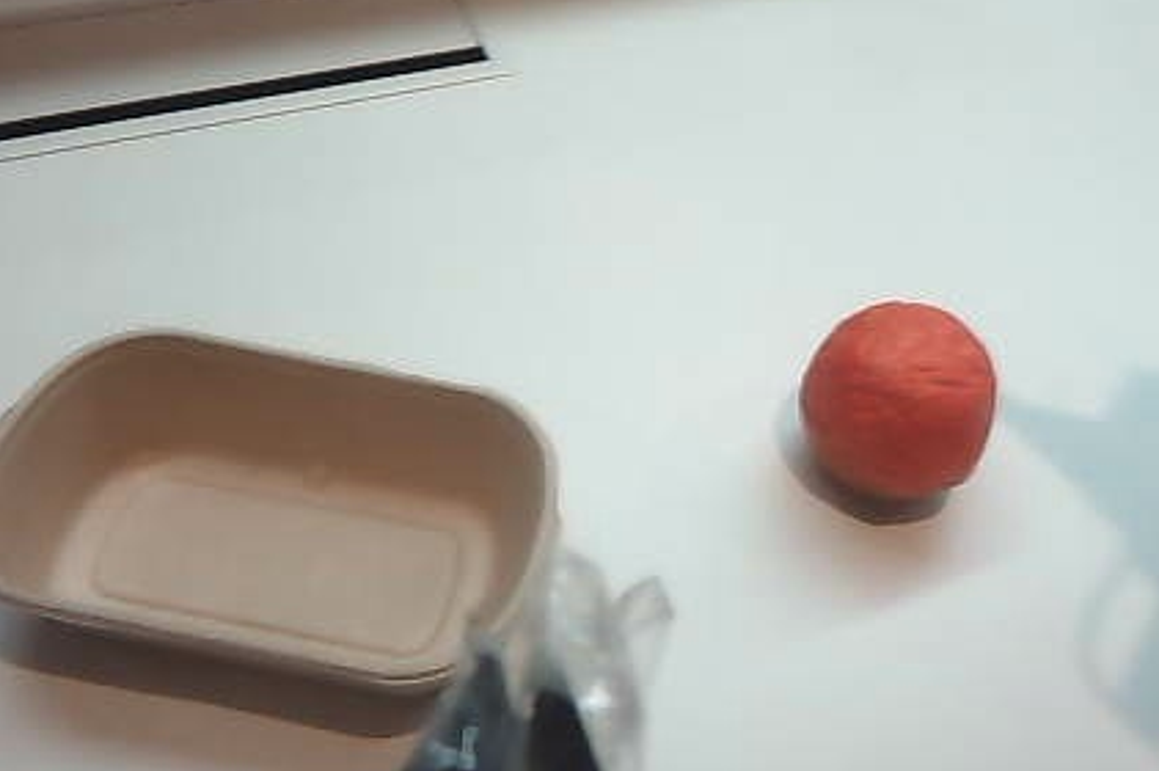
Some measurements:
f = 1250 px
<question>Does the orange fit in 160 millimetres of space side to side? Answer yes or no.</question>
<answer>yes</answer>
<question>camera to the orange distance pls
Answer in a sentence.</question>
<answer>It's 452 millimetres away.</answer>
